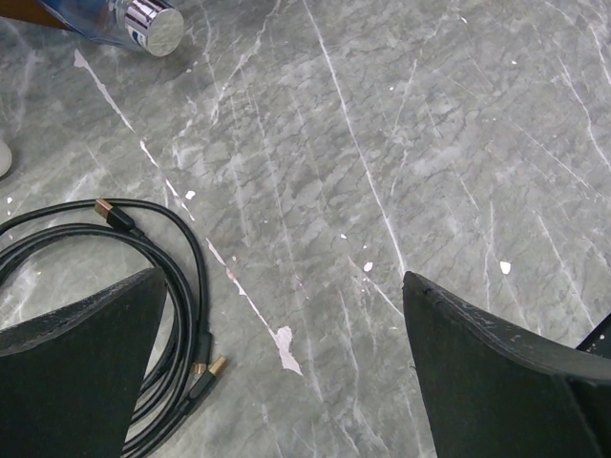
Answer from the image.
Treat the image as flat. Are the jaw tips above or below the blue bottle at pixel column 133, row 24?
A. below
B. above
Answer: A
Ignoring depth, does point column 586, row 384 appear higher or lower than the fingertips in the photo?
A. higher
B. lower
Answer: B
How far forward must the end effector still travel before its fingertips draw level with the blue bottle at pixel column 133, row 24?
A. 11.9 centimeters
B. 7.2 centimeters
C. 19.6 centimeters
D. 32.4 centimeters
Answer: C
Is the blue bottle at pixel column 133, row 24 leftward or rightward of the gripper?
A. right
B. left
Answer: B
